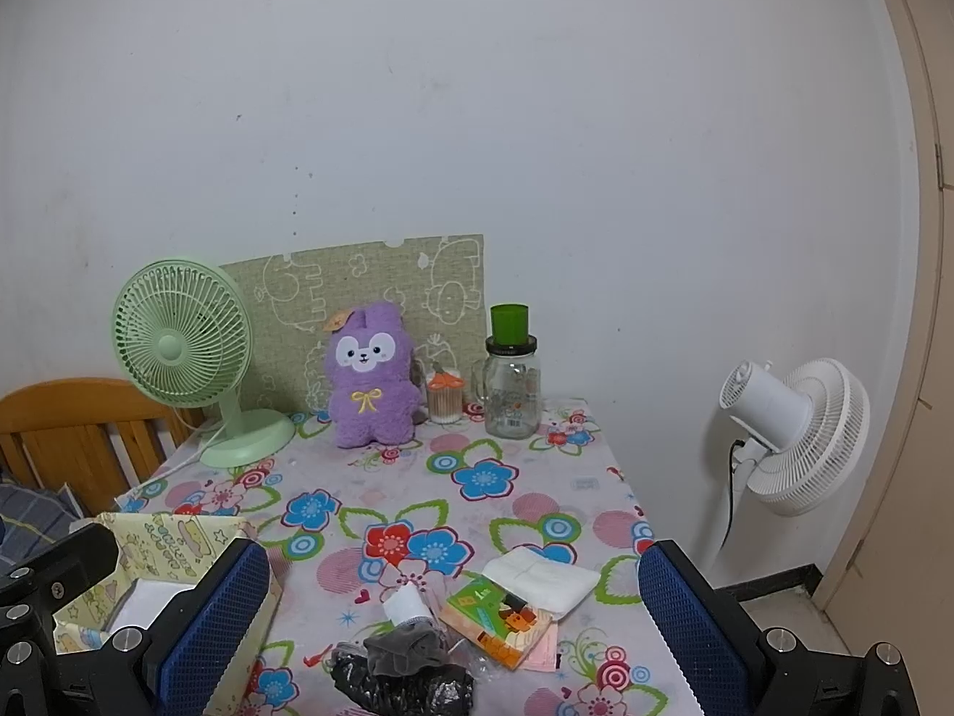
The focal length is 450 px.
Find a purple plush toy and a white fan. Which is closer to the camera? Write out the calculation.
Purple plush toy: at (374, 401), depth ≈ 63.2 cm
White fan: at (808, 421), depth ≈ 56.0 cm
Depths: 56.0 < 63.2
Closer: white fan
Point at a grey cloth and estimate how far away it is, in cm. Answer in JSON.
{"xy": [413, 643], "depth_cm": 27.0}
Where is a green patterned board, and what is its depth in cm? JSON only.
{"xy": [434, 277], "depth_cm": 68.8}
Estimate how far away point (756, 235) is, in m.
0.629
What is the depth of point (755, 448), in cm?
63.3
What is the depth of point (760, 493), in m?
0.621
